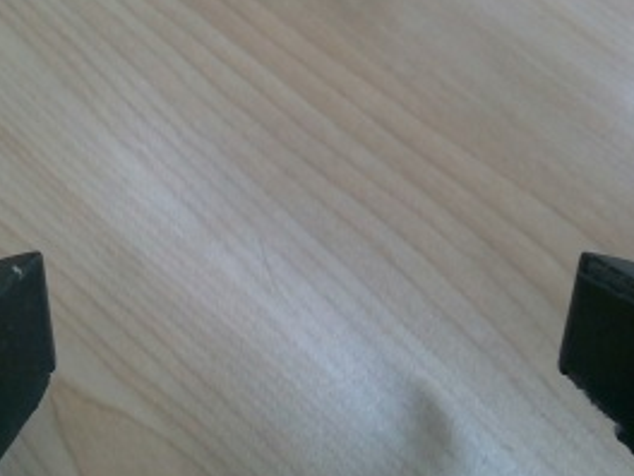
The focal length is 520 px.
Is the surface at <630, 328> nearer the camera than the surface at <500, 275> is? Yes or no? yes
Depth-wise, which is further back, the surface at <570, 359> or the surface at <270, 426>? the surface at <270, 426>
Give the depth of the surface at <383, 376> relative to the camera. I'd estimate 132mm.
The surface at <270, 426> and the surface at <500, 275>: distance? Around 75mm, point to point.
Along the viewing direction, how far away is the surface at <97, 258>? That's 135mm.
